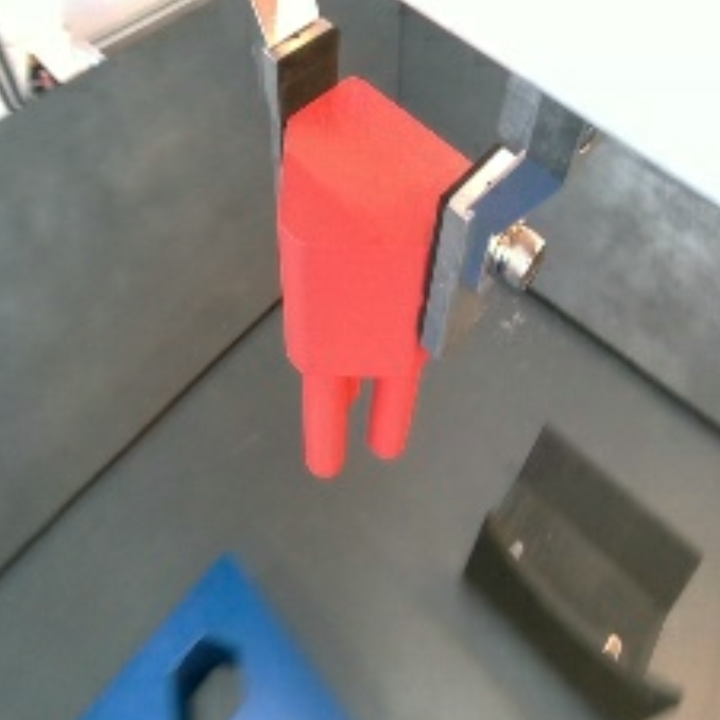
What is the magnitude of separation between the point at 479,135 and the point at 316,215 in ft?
1.438

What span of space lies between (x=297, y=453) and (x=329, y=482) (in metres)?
0.033

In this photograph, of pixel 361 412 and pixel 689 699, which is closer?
pixel 689 699

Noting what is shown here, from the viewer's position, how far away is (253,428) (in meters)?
0.426

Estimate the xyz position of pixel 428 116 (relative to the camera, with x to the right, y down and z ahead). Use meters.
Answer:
(0.075, -0.201, 0.549)

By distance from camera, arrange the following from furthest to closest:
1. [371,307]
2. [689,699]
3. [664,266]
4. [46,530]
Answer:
[664,266], [46,530], [689,699], [371,307]

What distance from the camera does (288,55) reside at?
13.4 centimetres

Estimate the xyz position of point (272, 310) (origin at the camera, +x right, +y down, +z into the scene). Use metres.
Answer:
(-0.087, -0.037, 0.490)

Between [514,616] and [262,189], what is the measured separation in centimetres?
34.7

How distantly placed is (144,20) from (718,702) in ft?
3.321

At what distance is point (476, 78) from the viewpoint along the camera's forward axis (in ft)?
1.660

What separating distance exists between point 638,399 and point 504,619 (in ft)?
0.681

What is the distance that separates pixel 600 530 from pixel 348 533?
0.187 m

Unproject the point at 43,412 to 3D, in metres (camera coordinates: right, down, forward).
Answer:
(-0.243, 0.030, 0.370)

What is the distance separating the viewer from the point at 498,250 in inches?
4.31

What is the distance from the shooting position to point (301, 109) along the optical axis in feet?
0.473

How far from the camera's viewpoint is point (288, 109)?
0.141 metres

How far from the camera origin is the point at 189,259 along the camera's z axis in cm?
43.4

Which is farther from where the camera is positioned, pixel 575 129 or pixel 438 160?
pixel 438 160

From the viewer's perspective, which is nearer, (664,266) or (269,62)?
(269,62)

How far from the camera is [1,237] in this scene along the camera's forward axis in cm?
35.2

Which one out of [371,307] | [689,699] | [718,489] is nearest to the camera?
[371,307]

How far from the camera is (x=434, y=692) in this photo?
33.5 cm
